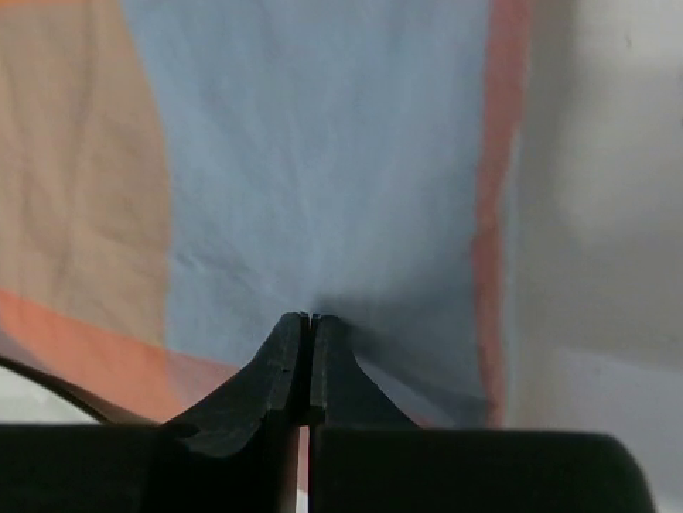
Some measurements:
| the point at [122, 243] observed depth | 19.2cm |
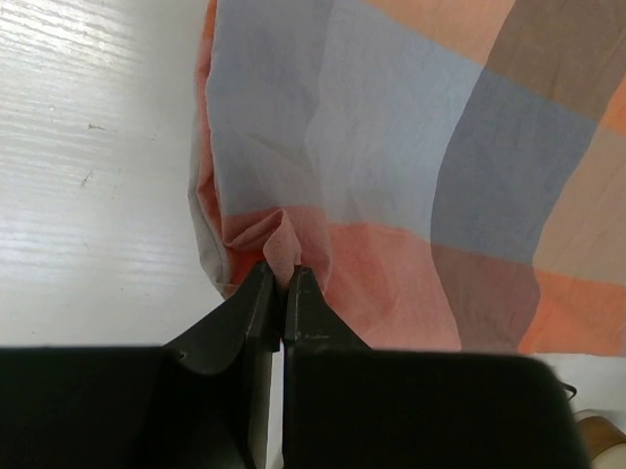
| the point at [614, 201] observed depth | 30.7cm |
